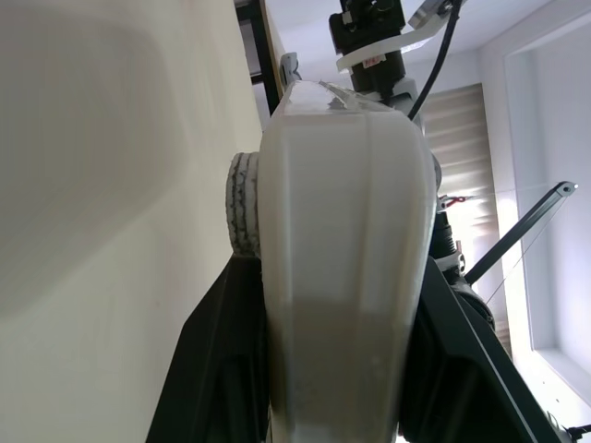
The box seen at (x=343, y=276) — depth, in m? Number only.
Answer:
0.058
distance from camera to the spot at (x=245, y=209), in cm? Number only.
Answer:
6.7
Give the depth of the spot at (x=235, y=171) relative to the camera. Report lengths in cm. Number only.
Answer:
6.9
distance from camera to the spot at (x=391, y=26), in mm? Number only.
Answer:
284
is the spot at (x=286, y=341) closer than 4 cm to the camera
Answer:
No.
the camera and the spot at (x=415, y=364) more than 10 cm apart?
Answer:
No.
